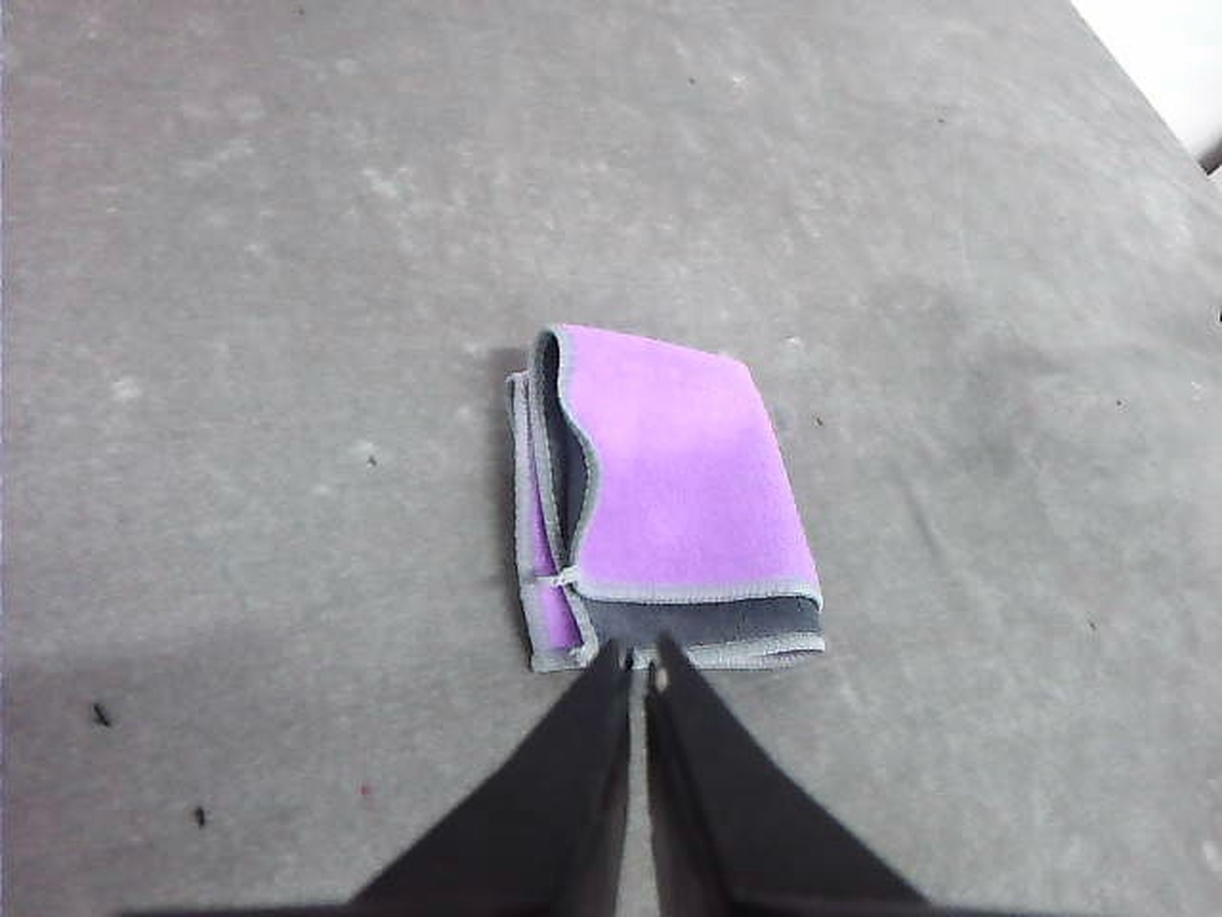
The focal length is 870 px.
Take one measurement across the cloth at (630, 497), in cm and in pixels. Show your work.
True size ≈ 11.2 cm
Opposite edges: (515, 503), (788, 490)
Apparent size = √((788 - 515)² + (503 - 490)²) = 273 px
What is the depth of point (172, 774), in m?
0.238
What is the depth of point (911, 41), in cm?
70.1
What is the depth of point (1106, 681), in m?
0.418
